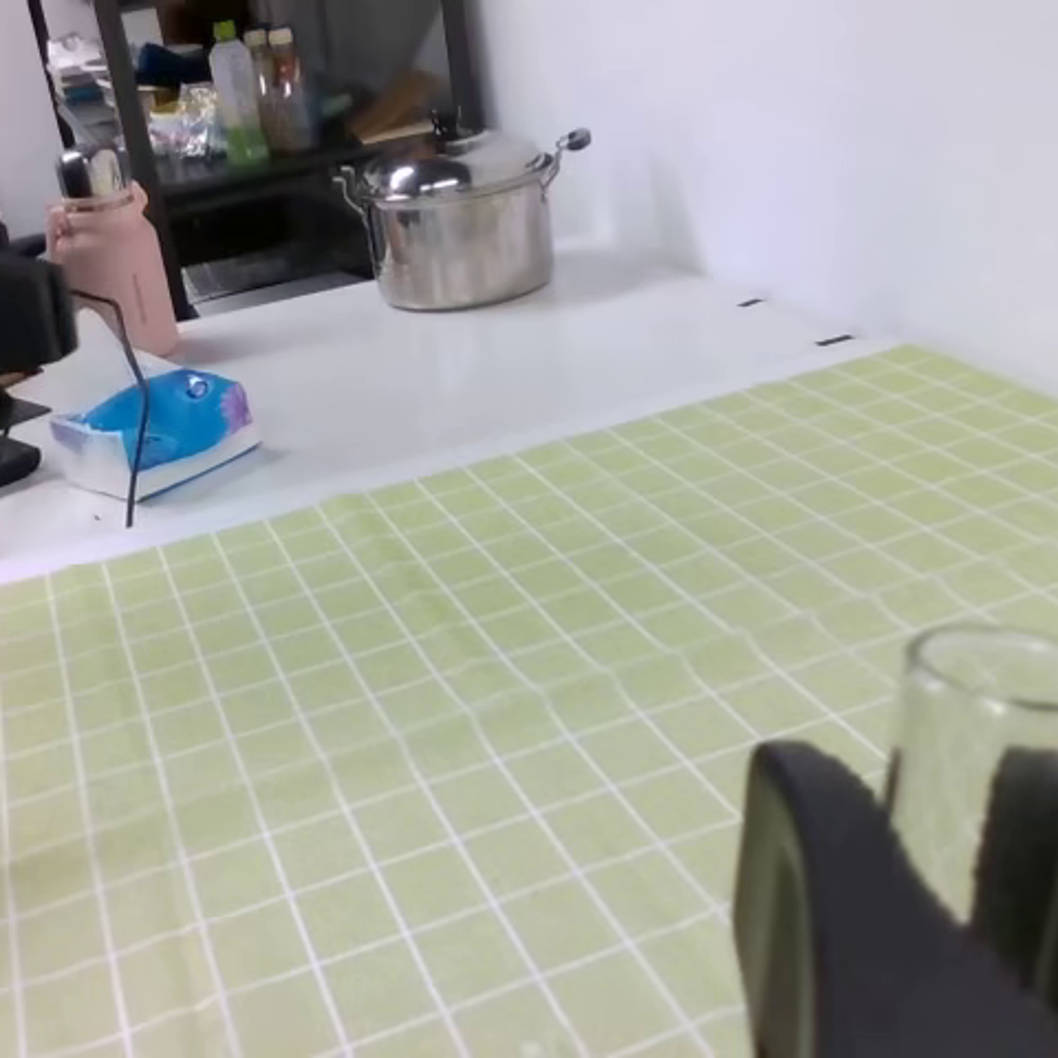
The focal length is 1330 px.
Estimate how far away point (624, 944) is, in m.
0.538
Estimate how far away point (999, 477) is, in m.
0.869
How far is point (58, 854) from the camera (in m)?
0.643
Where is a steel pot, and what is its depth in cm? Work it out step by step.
Location: (455, 208)
Endpoints: (463, 137), (463, 307)
Span in pixels = 307 - 137 = 170 px
Real span ≈ 18.6 cm
Distance from the camera = focal length × real span / span in pixels = 1330 × 18.6 / 170 = 145.5 cm
